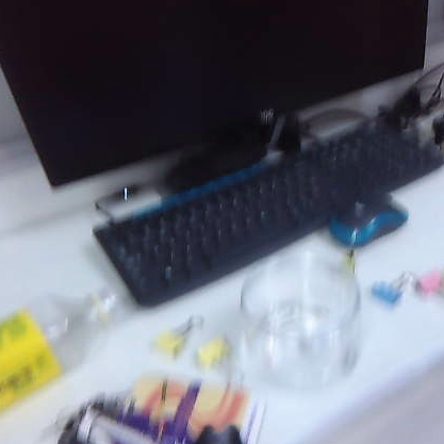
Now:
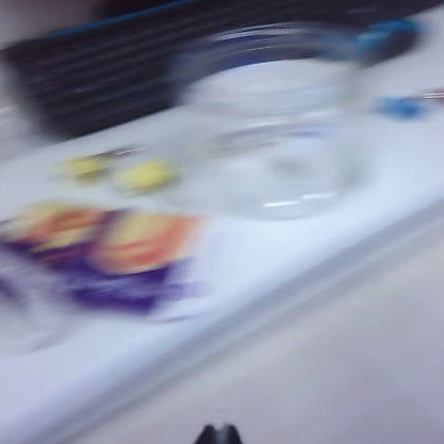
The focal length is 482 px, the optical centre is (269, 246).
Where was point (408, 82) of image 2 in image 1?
[391, 265]
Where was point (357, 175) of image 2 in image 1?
[353, 355]
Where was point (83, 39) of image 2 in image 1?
[158, 222]
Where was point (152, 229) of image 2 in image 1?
[223, 401]
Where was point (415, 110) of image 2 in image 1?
[394, 297]
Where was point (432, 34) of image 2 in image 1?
[413, 213]
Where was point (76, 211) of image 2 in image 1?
[172, 384]
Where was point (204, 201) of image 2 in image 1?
[253, 374]
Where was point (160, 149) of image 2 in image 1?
[219, 323]
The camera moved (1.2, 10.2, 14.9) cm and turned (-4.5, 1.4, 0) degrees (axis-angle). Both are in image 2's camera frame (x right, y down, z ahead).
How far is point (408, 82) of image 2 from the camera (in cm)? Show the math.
In image 1: (391, 265)
Lens distortion: small
Without the rotation = (391, 265) rotated by (4.5, -1.4, 0) degrees = (379, 227)
Parallax in y = 227 − 82 = 145 px
Pixels from centre = 227 − 246 = -19 px
Depth = (focal length × move down − pixels from centre × move ahead) / parallax = (482 × 10.2 − (-19) × 14.9) / 145 = (4916.4 − (-283.1)) / 145 = 5199.5 / 145 = 35.9 cm
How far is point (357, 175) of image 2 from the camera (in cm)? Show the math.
In image 1: (353, 355)
Lens distortion: small
Without the rotation = (353, 355) rotated by (4.5, -1.4, 0) degrees = (340, 315)
Parallax in y = 315 − 175 = 140 px
Pixels from centre = 315 − 246 = 69 px
Depth = (focal length × move down − pixels from centre × move ahead) / parallax = (482 × 10.2 − 69 × 14.9) / 140 = (4916.4 − 1028.1) / 140 = 3888.3 / 140 = 27.8 cm
